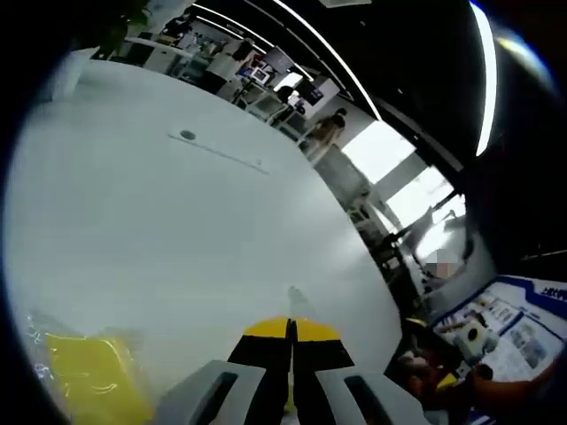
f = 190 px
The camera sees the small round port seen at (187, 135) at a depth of 12.5 inches.
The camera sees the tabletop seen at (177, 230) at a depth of 7.6 inches.
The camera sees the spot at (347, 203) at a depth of 57.2 inches.
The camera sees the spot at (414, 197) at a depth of 145.1 inches.
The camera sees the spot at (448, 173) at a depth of 117.9 inches.
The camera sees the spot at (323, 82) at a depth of 180.0 inches.
